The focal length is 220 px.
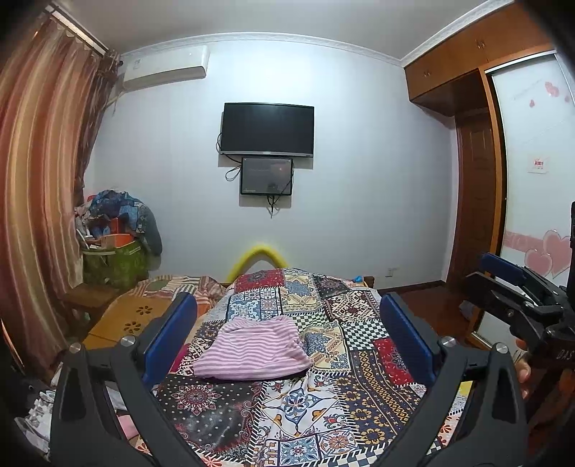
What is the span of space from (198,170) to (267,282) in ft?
3.797

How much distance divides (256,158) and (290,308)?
117.7 centimetres

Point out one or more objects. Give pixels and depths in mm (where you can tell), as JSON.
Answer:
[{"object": "patchwork bedspread", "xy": [323, 406], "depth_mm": 342}, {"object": "yellow padded bed rail", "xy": [257, 257], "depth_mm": 1788}, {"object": "wardrobe", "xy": [524, 151]}, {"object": "pink-and-white striped pants", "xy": [253, 350], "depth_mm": 510}]

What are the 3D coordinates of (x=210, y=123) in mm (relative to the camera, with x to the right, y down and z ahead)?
(-640, -890, 1572)

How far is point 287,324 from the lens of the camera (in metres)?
0.606

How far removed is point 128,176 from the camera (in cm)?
153.1

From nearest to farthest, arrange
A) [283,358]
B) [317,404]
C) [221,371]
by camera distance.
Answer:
[317,404] → [221,371] → [283,358]

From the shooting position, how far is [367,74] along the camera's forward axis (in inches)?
65.28

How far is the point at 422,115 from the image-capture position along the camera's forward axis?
1799 mm

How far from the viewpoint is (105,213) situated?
1279 millimetres

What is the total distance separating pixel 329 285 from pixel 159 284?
0.919m

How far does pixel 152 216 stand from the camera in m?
1.549

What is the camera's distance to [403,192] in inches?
74.46

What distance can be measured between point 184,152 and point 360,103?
62.95 inches

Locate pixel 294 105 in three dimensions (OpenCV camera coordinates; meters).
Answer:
(0.050, -1.017, 1.561)

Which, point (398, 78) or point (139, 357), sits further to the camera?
point (398, 78)

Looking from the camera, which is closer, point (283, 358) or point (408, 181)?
point (283, 358)

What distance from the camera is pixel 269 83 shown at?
1570 millimetres
